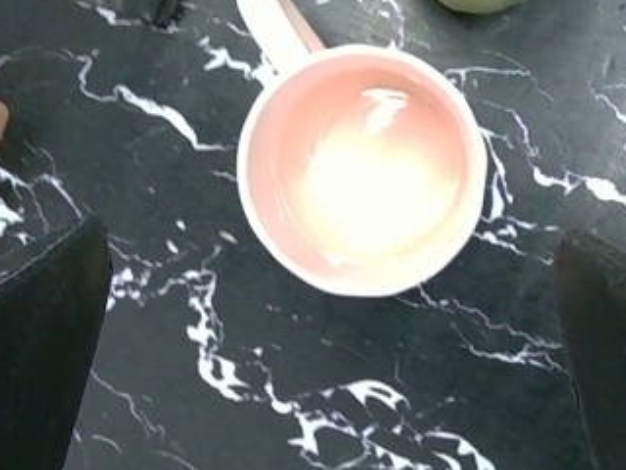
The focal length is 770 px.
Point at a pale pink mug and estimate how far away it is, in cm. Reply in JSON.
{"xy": [360, 151], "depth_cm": 35.4}
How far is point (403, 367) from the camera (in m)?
0.357
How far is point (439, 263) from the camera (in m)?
0.263
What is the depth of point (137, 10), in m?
0.341
